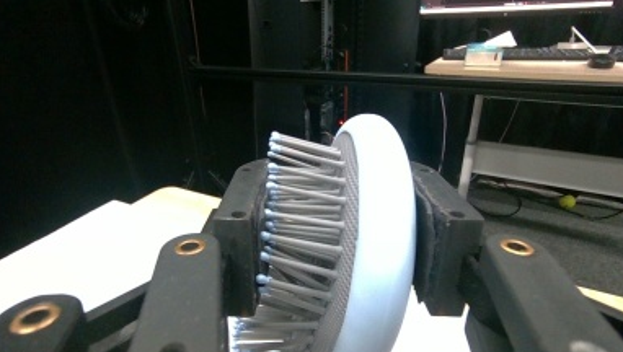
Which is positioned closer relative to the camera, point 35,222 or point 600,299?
point 600,299

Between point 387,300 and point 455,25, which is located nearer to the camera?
point 387,300

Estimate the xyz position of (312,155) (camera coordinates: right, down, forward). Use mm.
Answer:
(0, -6, 103)

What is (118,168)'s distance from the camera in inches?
51.32

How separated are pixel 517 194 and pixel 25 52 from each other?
2.124 m

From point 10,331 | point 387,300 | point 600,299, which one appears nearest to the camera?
point 10,331

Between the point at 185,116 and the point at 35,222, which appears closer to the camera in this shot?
the point at 35,222

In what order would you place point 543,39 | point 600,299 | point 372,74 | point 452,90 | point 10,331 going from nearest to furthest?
1. point 10,331
2. point 600,299
3. point 452,90
4. point 372,74
5. point 543,39

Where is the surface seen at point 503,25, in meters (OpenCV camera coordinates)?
(0.734, -0.579, 1.373)

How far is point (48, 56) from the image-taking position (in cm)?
101.8

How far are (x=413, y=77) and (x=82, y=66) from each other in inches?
40.28

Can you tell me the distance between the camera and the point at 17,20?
3.056 feet

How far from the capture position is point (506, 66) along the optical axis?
104.7cm

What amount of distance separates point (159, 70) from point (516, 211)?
173.2 cm

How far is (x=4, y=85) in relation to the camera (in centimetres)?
93.1

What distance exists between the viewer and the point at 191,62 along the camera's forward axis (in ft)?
4.427

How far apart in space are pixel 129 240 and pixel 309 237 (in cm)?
42.8

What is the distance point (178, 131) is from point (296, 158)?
1497 mm

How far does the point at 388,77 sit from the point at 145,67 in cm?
91.0

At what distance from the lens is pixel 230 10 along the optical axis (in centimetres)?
125.7

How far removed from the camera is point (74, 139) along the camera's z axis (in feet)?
3.722

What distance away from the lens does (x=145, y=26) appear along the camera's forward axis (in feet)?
4.211

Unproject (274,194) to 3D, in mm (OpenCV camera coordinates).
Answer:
(-10, 5, 96)
